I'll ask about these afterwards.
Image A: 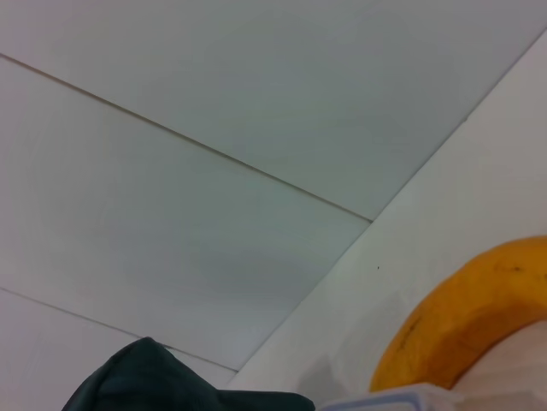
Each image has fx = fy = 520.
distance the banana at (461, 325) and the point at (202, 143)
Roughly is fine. 27cm
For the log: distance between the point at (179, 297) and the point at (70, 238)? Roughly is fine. 14cm
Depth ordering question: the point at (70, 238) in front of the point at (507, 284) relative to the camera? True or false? false
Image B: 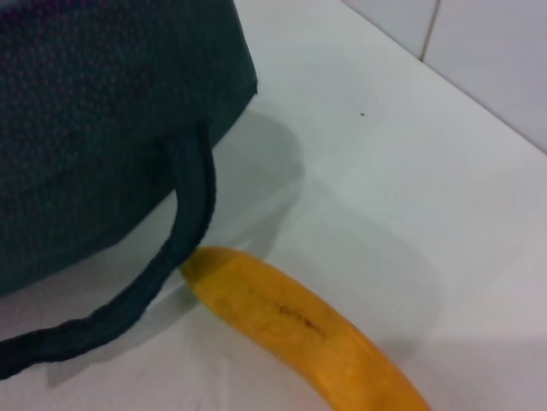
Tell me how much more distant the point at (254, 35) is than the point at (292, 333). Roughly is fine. 16cm
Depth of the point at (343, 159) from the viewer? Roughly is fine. 32cm
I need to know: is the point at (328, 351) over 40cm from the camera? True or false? false
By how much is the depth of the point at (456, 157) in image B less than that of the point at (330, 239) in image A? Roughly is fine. 21cm
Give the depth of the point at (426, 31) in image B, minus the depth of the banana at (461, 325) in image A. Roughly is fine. 7cm
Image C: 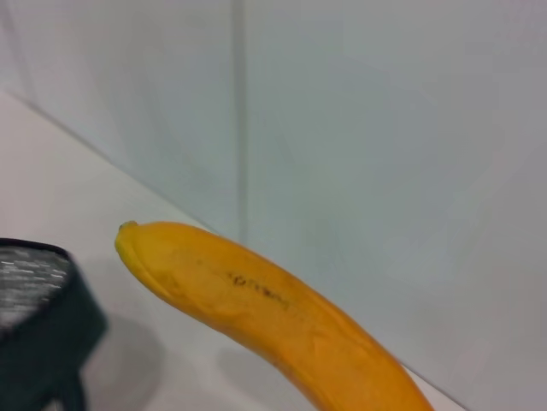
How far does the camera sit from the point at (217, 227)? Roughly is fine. 52cm
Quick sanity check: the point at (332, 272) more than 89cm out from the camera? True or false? false
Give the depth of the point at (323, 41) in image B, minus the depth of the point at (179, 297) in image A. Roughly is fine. -24cm
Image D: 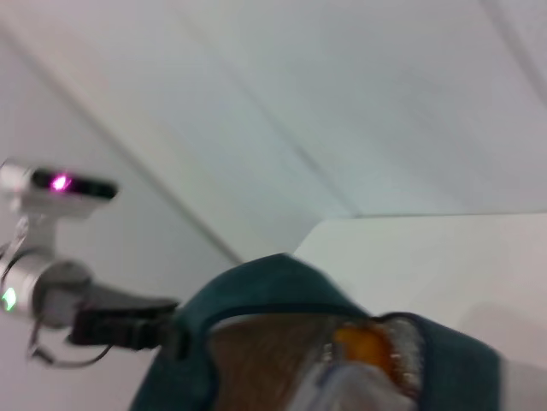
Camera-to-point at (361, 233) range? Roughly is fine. 73cm
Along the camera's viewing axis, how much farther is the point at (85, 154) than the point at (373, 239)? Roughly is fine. 45cm
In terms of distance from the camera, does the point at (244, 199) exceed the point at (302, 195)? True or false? true
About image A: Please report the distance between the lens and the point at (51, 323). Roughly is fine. 67cm
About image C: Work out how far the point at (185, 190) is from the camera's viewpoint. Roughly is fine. 52cm
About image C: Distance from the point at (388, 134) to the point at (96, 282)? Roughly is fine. 31cm
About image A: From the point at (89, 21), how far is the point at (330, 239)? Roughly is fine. 30cm
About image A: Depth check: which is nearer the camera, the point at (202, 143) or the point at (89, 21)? the point at (89, 21)
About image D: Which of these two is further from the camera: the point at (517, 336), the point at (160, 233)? the point at (160, 233)
